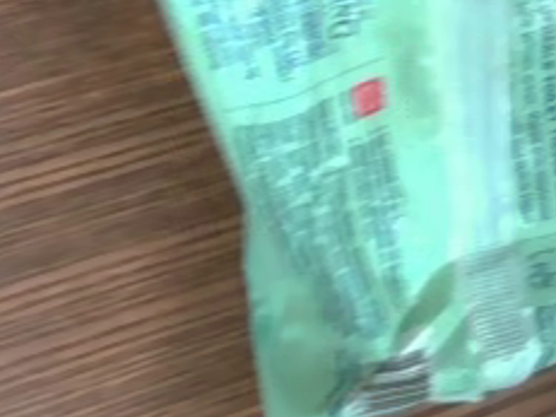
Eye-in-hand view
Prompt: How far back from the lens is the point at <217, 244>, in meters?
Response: 0.149 meters.

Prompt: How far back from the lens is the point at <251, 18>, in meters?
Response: 0.114 meters.

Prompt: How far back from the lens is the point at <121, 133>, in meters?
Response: 0.137 meters.

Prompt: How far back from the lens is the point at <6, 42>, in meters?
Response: 0.127 meters.

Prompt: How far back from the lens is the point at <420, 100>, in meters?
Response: 0.122 meters.

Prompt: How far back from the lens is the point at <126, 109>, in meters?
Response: 0.136 meters.

